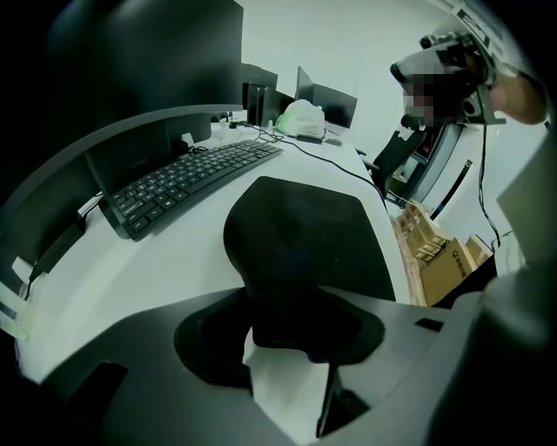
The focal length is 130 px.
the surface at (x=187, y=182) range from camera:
17.1 centimeters
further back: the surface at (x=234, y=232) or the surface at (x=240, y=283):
the surface at (x=234, y=232)
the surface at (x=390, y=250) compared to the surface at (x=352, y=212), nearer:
the surface at (x=390, y=250)
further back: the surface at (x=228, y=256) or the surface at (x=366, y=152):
the surface at (x=366, y=152)
